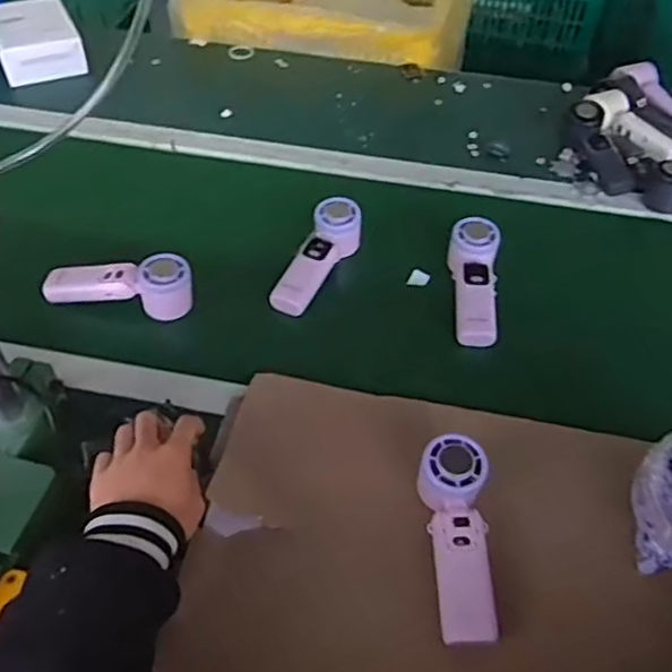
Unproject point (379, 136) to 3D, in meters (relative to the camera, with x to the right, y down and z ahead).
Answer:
(0.066, -0.303, 1.033)

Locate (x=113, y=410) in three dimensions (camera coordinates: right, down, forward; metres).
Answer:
(-0.220, 0.073, 0.674)

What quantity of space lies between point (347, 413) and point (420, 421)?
0.241ft

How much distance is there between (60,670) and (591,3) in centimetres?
178.4

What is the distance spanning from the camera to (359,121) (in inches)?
41.50

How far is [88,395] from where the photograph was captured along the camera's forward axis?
0.688 meters

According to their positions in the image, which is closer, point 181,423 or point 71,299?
point 181,423

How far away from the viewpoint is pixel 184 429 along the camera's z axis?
57.7 centimetres

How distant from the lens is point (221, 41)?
3.892 ft

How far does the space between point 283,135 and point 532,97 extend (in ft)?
1.378

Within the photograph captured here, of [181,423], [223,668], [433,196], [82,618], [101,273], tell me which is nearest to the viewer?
[82,618]

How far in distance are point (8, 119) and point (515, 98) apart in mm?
802

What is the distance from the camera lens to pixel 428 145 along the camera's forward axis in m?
1.023

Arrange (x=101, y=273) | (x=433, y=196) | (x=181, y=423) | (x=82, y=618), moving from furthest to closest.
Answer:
1. (x=433, y=196)
2. (x=101, y=273)
3. (x=181, y=423)
4. (x=82, y=618)

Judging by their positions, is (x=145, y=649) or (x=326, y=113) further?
(x=326, y=113)

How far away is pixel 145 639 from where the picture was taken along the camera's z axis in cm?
46.8

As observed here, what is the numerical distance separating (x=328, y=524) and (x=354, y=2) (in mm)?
1441

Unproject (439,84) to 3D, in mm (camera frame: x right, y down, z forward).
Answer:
(175, -425, 1149)

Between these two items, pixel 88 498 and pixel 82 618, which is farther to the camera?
pixel 88 498

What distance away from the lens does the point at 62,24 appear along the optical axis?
3.634 feet

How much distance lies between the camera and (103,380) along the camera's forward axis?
698mm

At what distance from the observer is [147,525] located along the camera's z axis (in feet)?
1.647

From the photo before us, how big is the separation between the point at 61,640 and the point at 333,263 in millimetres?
507
